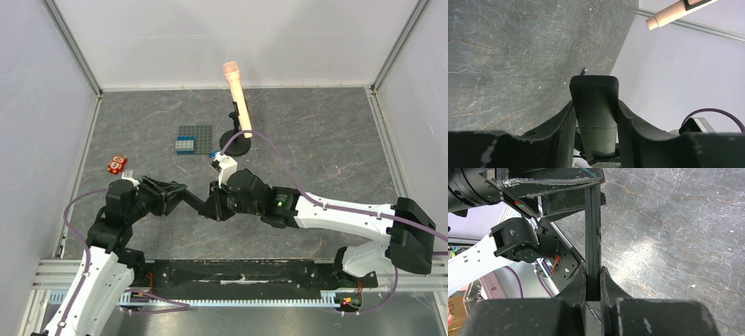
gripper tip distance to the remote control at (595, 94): 2.5 cm.
